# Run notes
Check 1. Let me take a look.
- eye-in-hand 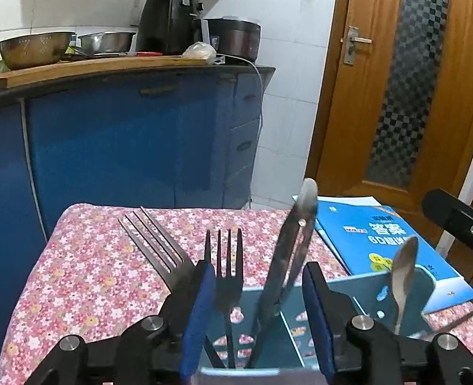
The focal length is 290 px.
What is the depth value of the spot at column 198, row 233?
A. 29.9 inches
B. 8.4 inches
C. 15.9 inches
C.
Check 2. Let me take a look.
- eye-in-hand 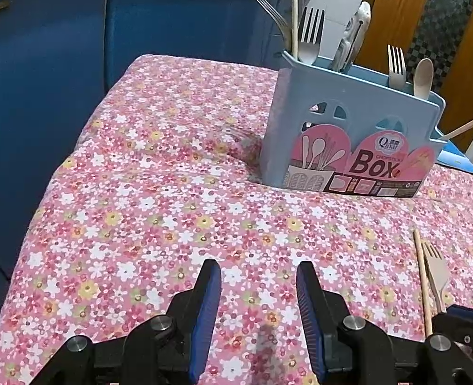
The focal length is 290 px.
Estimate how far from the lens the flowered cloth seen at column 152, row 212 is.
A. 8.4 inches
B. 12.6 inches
A.
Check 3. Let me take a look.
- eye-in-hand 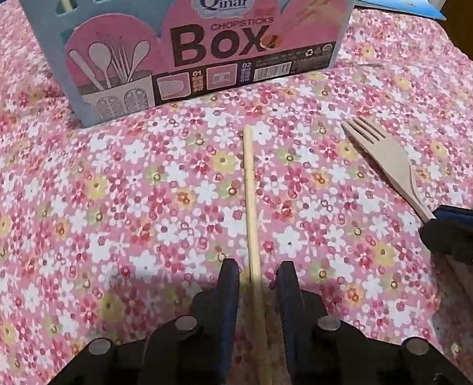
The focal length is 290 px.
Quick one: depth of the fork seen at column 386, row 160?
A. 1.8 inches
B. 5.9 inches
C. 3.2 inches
B.
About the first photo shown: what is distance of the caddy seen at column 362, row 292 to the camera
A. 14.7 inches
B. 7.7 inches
B.
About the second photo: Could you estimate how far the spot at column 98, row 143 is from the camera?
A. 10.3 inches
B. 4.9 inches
A.
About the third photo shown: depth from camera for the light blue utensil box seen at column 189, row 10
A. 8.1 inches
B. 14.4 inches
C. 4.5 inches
C.
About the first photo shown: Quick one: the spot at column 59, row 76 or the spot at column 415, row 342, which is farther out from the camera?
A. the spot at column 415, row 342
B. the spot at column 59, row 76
B.
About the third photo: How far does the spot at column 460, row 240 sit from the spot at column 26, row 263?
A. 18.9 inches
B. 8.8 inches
B.
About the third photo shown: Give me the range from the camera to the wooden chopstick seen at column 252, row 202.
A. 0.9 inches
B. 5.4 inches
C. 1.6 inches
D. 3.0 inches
B.
